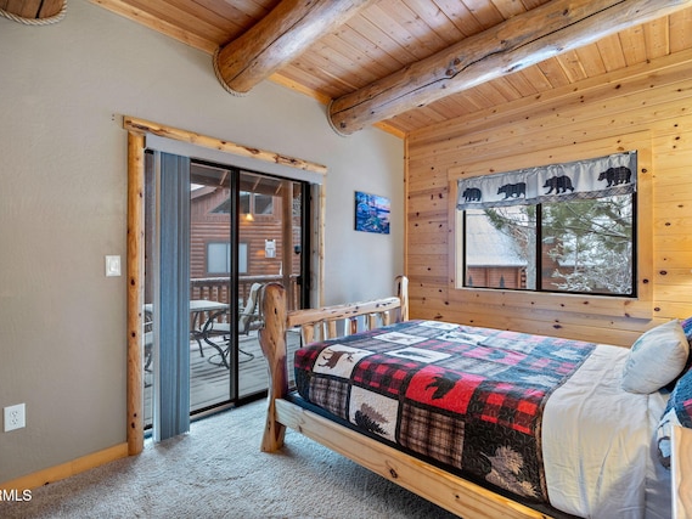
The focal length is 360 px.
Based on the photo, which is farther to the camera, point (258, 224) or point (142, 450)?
point (258, 224)

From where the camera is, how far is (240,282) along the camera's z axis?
2.93m

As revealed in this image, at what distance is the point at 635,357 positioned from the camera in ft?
5.21

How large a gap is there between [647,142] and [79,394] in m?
4.29

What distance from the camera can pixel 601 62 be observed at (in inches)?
114

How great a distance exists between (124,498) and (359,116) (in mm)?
3185

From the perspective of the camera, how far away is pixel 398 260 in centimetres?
427

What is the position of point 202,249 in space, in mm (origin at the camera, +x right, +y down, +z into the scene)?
(-1106, -74, 2733)

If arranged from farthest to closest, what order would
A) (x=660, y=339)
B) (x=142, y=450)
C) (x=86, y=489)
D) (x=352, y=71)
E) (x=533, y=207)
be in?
(x=533, y=207) > (x=352, y=71) > (x=142, y=450) > (x=86, y=489) > (x=660, y=339)

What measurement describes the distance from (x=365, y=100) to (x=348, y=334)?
2.05 meters

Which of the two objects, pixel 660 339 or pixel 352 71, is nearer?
pixel 660 339

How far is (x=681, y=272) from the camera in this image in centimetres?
276

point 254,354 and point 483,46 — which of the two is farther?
point 254,354

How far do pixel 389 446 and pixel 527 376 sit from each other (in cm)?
73

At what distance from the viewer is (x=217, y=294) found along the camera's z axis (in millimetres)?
2918

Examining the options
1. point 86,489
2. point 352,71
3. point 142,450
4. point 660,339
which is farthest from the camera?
point 352,71

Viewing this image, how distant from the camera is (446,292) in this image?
3.98 m

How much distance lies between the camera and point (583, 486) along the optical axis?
123cm

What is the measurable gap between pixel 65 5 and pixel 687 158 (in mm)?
4157

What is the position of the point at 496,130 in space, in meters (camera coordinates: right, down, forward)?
(1.50, -1.28, 3.65)

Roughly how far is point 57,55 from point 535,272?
3.98m

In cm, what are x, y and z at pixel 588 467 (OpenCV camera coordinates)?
(80, 69, 123)

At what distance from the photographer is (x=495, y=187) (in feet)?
11.9
